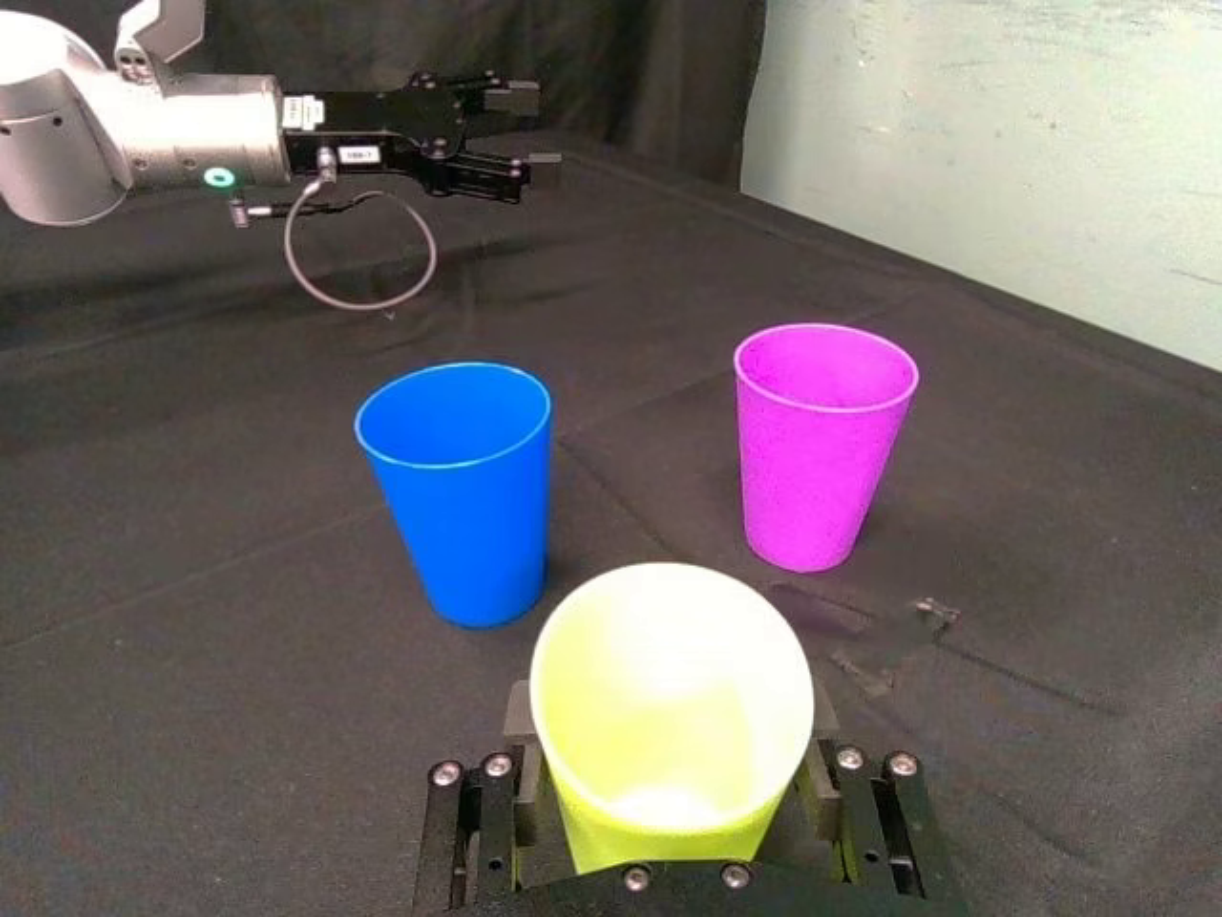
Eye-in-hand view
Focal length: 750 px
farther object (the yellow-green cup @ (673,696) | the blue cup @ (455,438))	The blue cup
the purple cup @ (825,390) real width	2.1 inches
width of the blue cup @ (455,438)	2.1 inches
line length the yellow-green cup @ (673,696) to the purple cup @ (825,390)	6.5 inches
